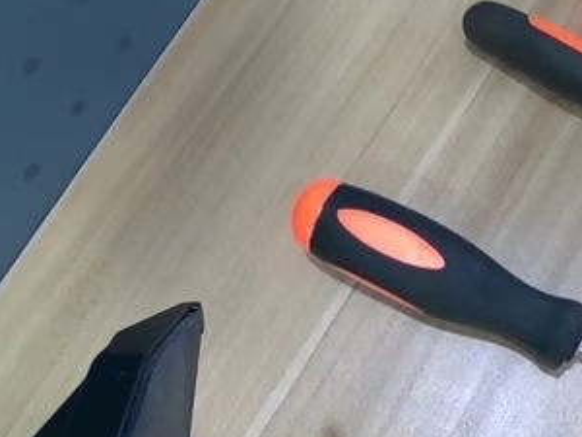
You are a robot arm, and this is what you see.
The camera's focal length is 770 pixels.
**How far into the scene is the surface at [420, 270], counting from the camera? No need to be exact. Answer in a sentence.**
The surface at [420, 270] has a depth from the camera of 196 millimetres.

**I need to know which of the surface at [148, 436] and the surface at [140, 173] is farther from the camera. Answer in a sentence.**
Comparing the surface at [140, 173] and the surface at [148, 436], the more distant object is the surface at [140, 173].

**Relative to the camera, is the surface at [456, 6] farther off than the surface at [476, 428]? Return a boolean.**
True

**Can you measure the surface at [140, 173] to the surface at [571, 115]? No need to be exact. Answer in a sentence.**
The direct distance between the surface at [140, 173] and the surface at [571, 115] works out to 139 millimetres.

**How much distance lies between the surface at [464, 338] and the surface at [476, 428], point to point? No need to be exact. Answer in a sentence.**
Between the surface at [464, 338] and the surface at [476, 428], the distance is 25 millimetres.

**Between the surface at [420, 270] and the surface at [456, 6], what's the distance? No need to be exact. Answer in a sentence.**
A string stretched from the surface at [420, 270] to the surface at [456, 6] would measure 99 millimetres.

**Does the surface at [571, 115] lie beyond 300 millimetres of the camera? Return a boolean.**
False

